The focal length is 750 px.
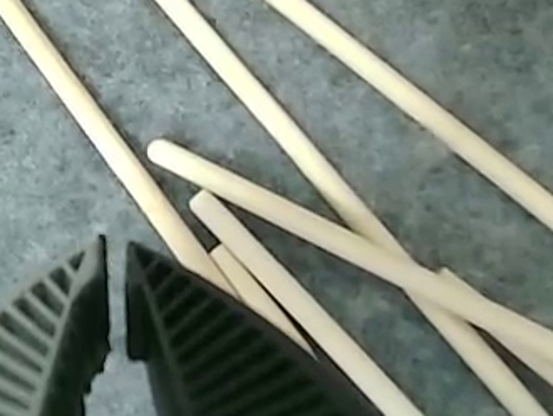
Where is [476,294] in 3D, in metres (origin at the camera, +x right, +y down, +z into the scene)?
(0.041, 0.017, 0.164)

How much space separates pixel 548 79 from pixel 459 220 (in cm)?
3.7

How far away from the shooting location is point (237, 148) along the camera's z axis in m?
0.170

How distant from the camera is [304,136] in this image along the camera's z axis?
0.551ft

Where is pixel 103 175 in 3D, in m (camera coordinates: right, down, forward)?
(-0.039, -0.007, 0.169)

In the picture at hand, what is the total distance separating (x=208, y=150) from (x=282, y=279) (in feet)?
0.108

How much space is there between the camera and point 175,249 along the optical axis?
165mm

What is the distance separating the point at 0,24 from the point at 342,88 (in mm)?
82

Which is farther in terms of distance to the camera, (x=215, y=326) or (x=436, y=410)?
(x=436, y=410)

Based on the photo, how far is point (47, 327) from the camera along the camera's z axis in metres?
0.103

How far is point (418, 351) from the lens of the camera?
168 mm

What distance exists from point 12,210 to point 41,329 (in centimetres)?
7.2

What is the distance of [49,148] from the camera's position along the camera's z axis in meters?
0.169

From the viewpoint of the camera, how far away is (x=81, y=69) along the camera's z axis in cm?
17.1

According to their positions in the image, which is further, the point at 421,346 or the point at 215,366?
the point at 421,346

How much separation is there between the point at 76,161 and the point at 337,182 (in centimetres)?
5.9

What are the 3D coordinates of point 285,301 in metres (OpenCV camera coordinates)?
(0.002, 0.019, 0.163)

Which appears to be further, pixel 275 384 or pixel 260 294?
pixel 260 294

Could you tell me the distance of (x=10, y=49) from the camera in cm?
17.1

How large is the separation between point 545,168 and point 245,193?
2.57 inches

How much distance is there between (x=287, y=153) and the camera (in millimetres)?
170
